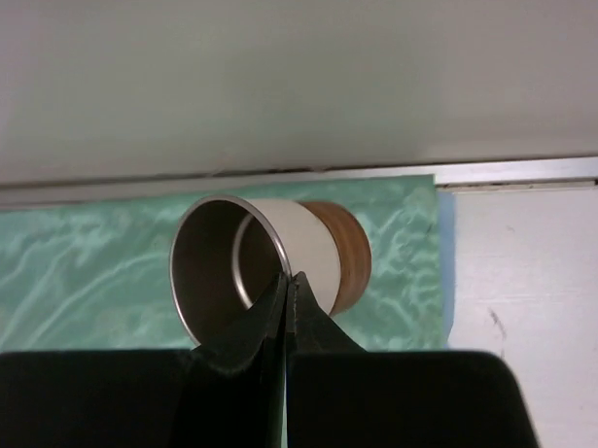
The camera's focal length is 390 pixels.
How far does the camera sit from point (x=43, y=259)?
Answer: 43.4 cm
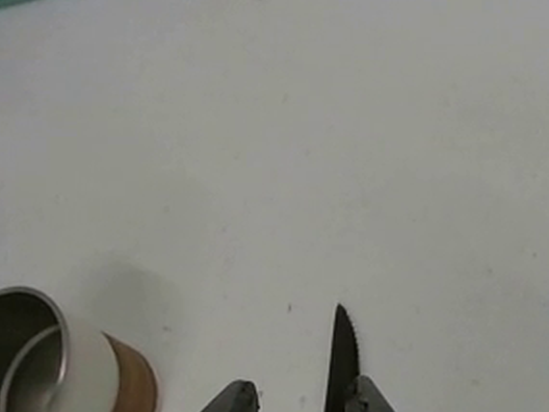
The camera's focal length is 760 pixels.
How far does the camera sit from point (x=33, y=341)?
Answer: 37.8 cm
